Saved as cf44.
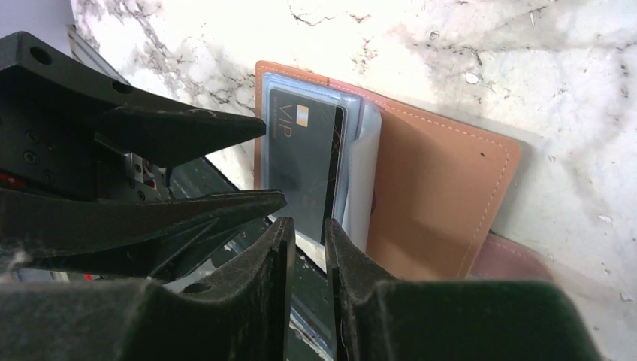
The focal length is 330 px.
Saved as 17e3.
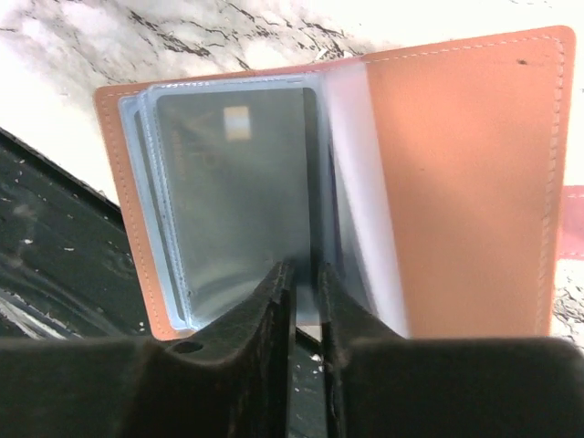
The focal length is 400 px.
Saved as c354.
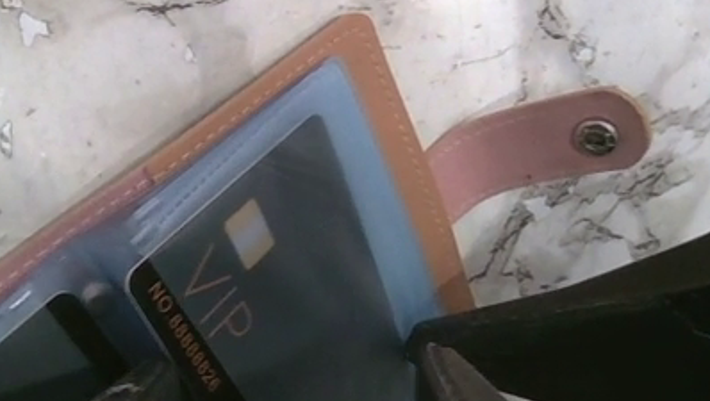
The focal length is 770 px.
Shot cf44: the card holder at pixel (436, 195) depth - 15cm
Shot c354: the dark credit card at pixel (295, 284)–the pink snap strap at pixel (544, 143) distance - 7cm
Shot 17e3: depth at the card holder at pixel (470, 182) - 14cm
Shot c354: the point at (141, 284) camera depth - 13cm
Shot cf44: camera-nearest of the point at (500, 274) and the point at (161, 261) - The point at (500, 274)
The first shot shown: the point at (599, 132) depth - 10cm
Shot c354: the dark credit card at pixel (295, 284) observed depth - 16cm
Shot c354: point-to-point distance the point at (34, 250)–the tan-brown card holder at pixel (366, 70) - 8cm
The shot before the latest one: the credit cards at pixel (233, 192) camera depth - 15cm
